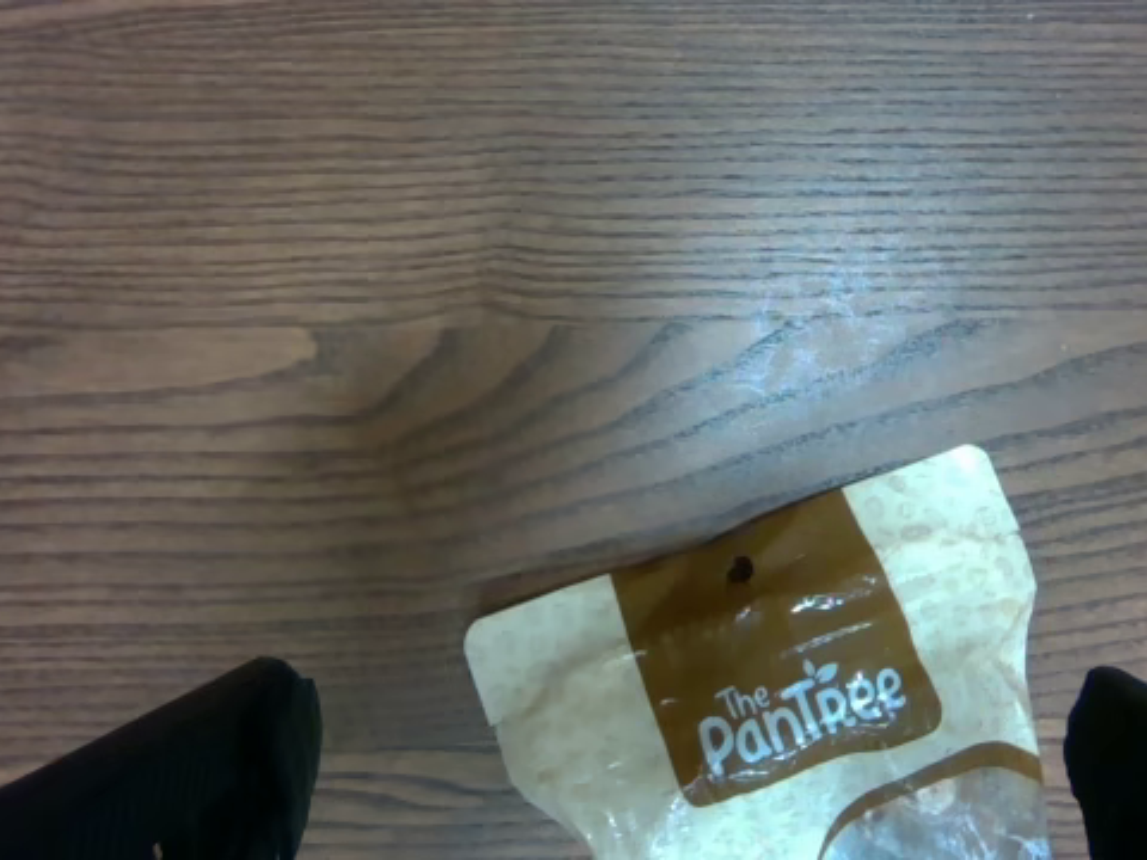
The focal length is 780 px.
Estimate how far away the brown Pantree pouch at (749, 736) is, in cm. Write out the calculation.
True size: about 13.9 cm
Endpoints: (540, 806), (1023, 646)
Apparent size = sqrt((1023 - 540)^2 + (806 - 646)^2) = 509 px
Depth = focal length * true size / apparent size = 780 * 13.9 / 509 = 21.3 cm
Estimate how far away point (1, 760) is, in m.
0.221
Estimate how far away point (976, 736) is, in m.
0.202
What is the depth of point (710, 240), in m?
0.216
